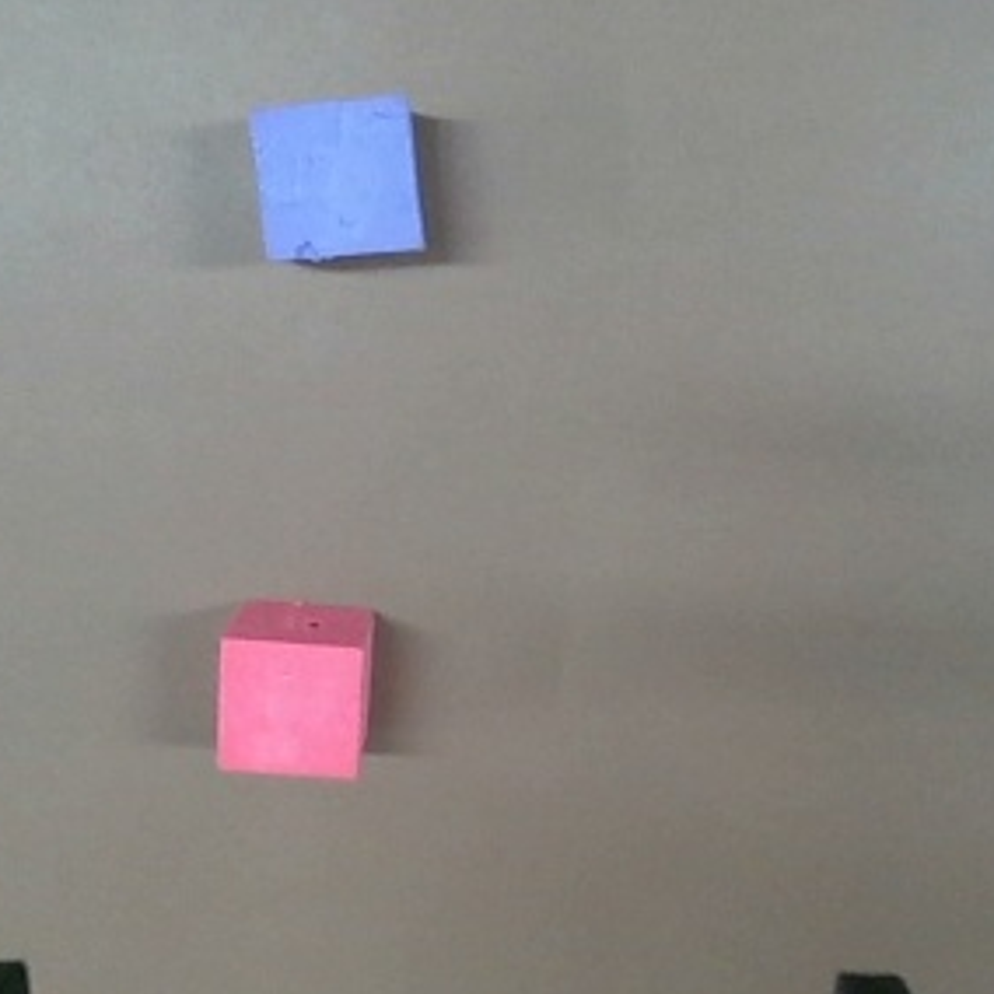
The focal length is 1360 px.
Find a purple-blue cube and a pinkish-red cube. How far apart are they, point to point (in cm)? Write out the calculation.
Purple-blue cube: pixel (337, 180), depth ≈ 53.0 cm
Pinkish-red cube: pixel (295, 694), depth ≈ 57.0 cm
Gap in the image plane ≈ 20.7 cm
Depth gap = 57.0 − 53.0 = 4.0 cm
Straight-line distance = √(gap in the image plane² + depth gap²) = √(20.7² + 4.0²) = 21.1 cm
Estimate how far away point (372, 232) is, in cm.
53.6
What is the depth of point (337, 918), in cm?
65.5
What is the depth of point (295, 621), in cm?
59.9
